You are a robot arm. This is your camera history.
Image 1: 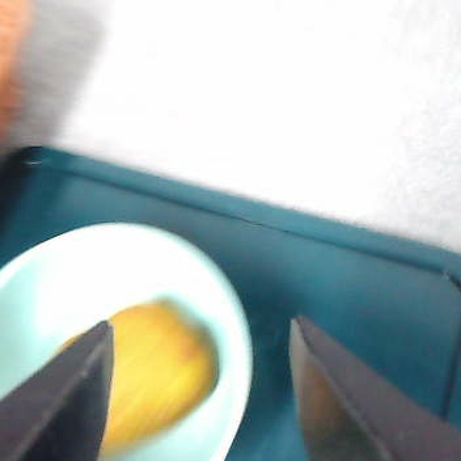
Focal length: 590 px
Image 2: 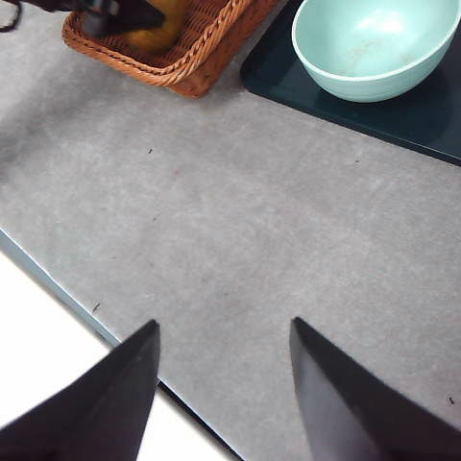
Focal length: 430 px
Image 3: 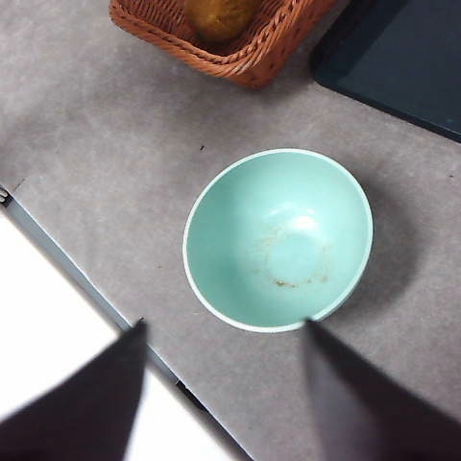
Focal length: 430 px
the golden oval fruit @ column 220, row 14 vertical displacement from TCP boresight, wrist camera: 4.3 inches up.
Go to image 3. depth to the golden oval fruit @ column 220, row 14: 14.6 inches.
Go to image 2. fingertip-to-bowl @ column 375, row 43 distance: 13.2 inches.
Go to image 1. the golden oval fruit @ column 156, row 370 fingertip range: 5.1 inches.
